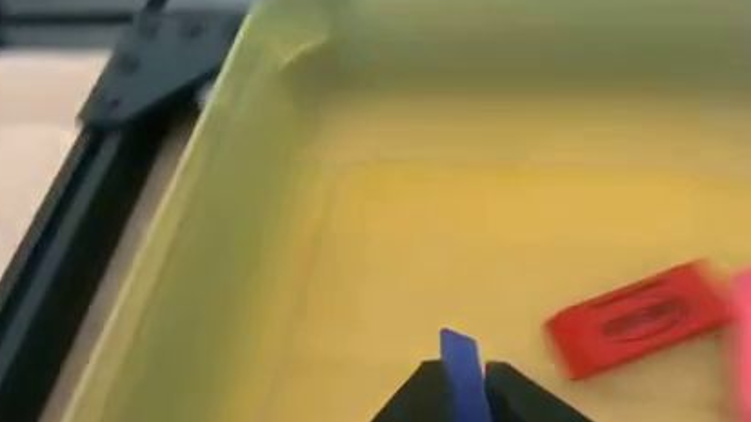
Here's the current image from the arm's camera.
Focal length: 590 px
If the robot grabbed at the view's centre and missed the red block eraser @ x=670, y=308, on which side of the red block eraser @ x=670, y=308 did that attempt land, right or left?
Left.
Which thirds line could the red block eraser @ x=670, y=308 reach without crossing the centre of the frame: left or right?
Right.
